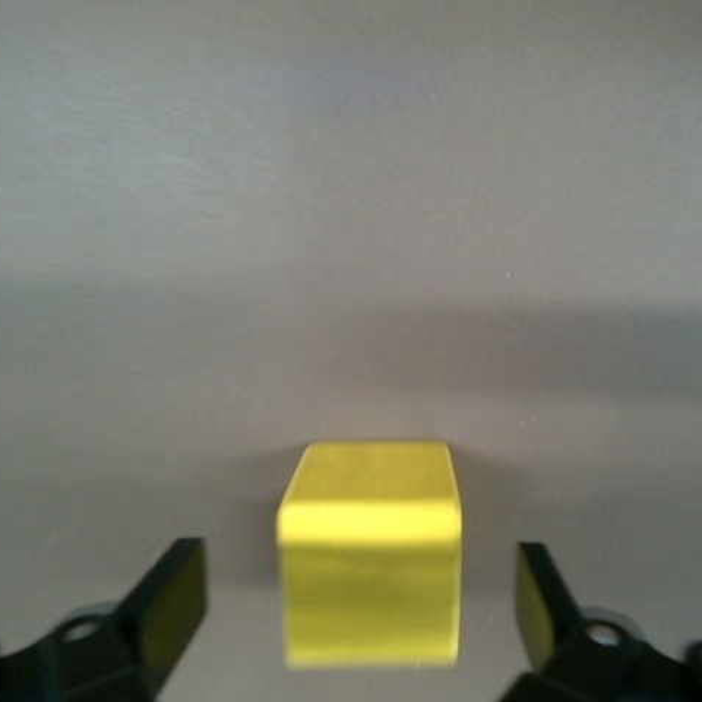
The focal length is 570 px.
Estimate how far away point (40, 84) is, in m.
0.177
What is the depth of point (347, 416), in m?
0.199
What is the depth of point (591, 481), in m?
0.203
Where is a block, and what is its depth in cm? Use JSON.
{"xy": [372, 550], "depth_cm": 15.4}
